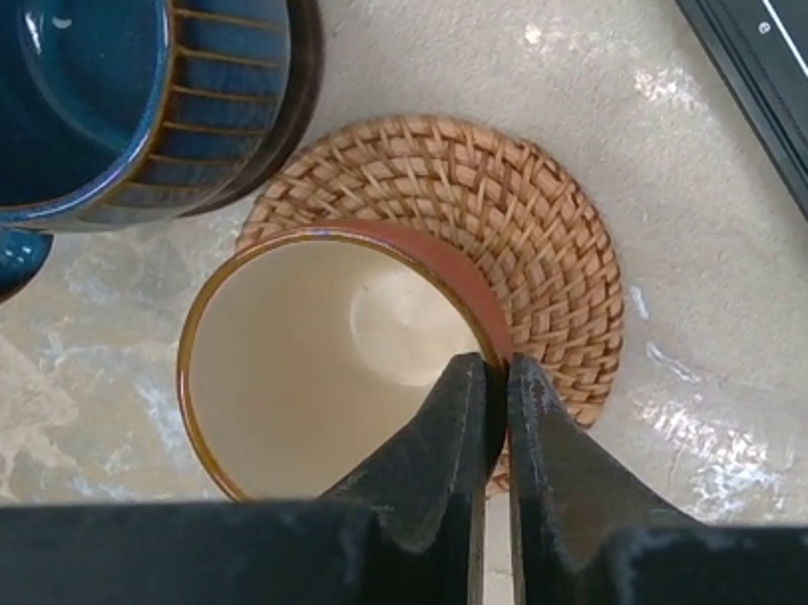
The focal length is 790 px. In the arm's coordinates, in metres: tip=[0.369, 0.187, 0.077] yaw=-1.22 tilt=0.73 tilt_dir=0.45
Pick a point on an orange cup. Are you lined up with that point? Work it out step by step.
Orange cup: pixel (319, 337)
Where the gripper would land, going straight down: (520, 314)
Gap right in the picture ≈ -0.041 m
Gap up in the picture ≈ 0.002 m
Picture right, in the arm's axes = (cos(yaw), sin(yaw)) = (cos(-1.22), sin(-1.22)) = (0.344, -0.939)
Picture up, in the arm's axes = (-sin(yaw), cos(yaw)) = (0.939, 0.344)
Move = gap right × picture right + gap up × picture up = -0.041 × (0.344, -0.939) + 0.002 × (0.939, 0.344) = (-0.012, 0.039) m
Goal = tip + move = (0.369, 0.187) + (-0.012, 0.039) = (0.357, 0.226) m
Distance to move = √((-0.012)² + 0.039²) = 0.041 m
Lined up (within 0.02 m)? 0.041 ≥ 0.02, so no
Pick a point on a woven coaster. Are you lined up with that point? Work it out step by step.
Woven coaster: pixel (482, 188)
Where the gripper would land, going straight down: (520, 314)
Gap right in the picture ≈ -0.009 m
Gap up in the picture ≈ 0.033 m
Picture right, in the arm's axes = (cos(yaw), sin(yaw)) = (cos(-1.22), sin(-1.22)) = (0.344, -0.939)
Picture up, in the arm's axes = (-sin(yaw), cos(yaw)) = (0.939, 0.344)
Move = gap right × picture right + gap up × picture up = -0.009 × (0.344, -0.939) + 0.033 × (0.939, 0.344) = (0.028, 0.020) m
Goal = tip + move = (0.369, 0.187) + (0.028, 0.020) = (0.397, 0.207) m
Distance to move = √(0.028² + 0.020²) = 0.034 m
Lined up (within 0.02 m)? 0.034 ≥ 0.02, so no
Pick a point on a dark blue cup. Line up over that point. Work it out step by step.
Dark blue cup: pixel (84, 56)
Where the gripper would land, going straight down: (520, 314)
Gap right in the picture ≈ -0.110 m
Gap up in the picture ≈ 0.067 m
Picture right, in the arm's axes = (cos(yaw), sin(yaw)) = (cos(-1.22), sin(-1.22)) = (0.344, -0.939)
Picture up, in the arm's axes = (-sin(yaw), cos(yaw)) = (0.939, 0.344)
Move = gap right × picture right + gap up × picture up = -0.110 × (0.344, -0.939) + 0.067 × (0.939, 0.344) = (0.025, 0.126) m
Goal = tip + move = (0.369, 0.187) + (0.025, 0.126) = (0.394, 0.313) m
Distance to move = √(0.025² + 0.126²) = 0.128 m
Lined up before the move (within 0.02 m)? 0.128 ≥ 0.02, so no
